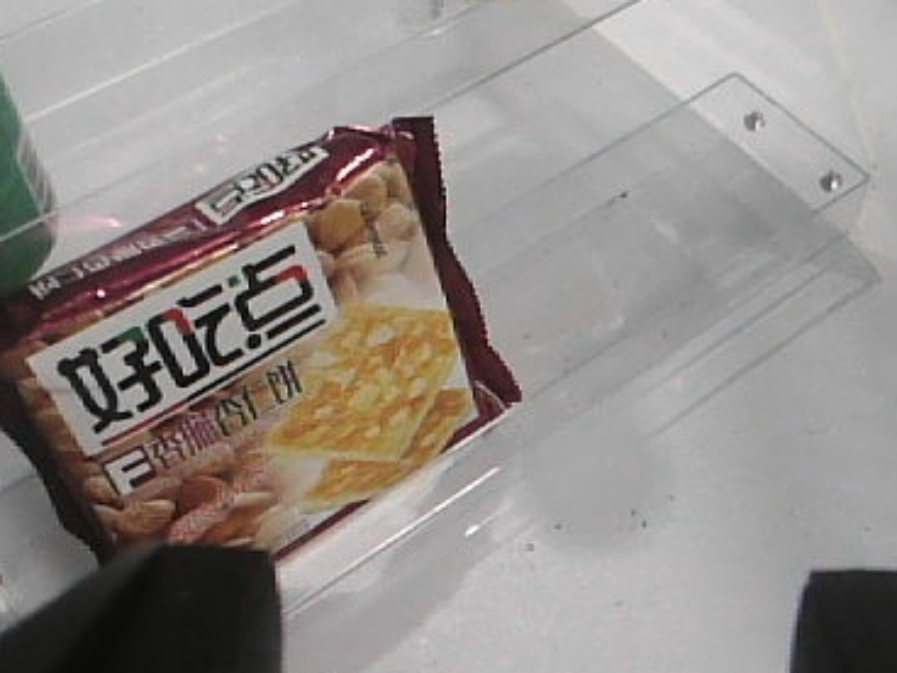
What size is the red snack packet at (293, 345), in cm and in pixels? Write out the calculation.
Actual span ≈ 13.5 cm
Opposite edges: (43, 475), (457, 261)
Span in pixels = √((457 - 43)² + (475 - 261)²) = 466 px
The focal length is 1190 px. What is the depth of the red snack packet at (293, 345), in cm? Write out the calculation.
Distance = focal length × actual span / span in pixels = 1190 × 13.5 / 466 = 34.5 cm
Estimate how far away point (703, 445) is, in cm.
43.7
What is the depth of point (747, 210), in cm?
50.3
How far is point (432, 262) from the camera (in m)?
0.368
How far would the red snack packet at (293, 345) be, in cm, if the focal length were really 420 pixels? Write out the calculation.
Distance = focal length × actual span / span in pixels = 420 × 13.5 / 466 = 12.2 cm
